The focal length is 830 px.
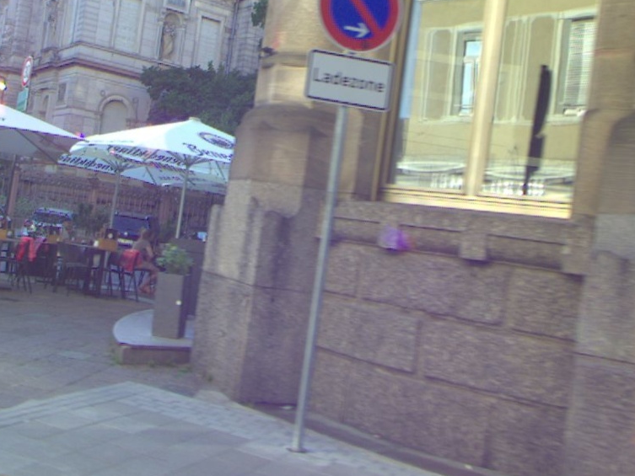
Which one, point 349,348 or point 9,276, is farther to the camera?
point 9,276

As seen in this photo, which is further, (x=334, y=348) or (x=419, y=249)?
(x=334, y=348)

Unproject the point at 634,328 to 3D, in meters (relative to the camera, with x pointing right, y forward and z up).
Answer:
(1.82, 5.06, -0.50)

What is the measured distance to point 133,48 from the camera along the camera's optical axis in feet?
135

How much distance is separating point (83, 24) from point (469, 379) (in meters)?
37.3

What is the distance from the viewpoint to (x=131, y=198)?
41522mm

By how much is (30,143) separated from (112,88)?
26360 millimetres

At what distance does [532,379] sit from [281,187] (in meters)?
2.46

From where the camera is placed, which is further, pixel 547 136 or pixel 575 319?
pixel 547 136

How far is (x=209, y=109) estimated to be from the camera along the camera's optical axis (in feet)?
125

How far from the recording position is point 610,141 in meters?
5.74

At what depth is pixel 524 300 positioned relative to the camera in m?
5.85

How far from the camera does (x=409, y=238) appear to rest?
20.3 ft

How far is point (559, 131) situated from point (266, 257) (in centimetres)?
889

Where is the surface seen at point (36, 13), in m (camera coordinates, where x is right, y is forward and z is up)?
(-15.89, 45.27, 12.19)

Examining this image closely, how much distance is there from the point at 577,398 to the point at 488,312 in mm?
848

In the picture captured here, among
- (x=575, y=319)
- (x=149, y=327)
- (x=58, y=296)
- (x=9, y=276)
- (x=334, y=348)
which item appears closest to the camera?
(x=575, y=319)

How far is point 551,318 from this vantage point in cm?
576

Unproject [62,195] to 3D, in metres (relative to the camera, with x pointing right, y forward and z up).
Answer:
(-12.39, 39.34, 2.00)

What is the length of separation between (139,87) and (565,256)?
37998 millimetres

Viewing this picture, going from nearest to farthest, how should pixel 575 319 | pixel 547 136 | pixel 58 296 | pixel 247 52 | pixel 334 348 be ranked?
pixel 575 319 < pixel 334 348 < pixel 58 296 < pixel 547 136 < pixel 247 52

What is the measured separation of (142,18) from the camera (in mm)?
41157

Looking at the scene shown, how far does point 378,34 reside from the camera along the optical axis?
18.2 feet
